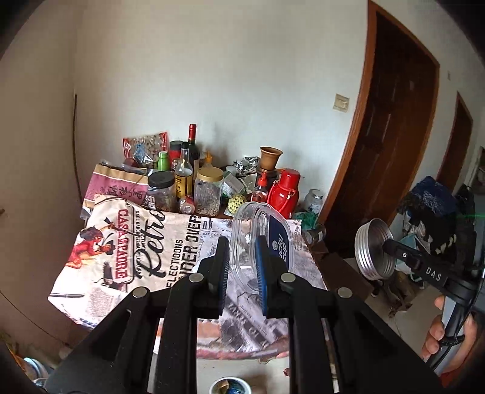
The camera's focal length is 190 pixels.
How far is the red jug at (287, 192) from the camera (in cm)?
64.9
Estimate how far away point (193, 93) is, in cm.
70.6
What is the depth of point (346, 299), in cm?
5.7
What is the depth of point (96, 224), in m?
0.458
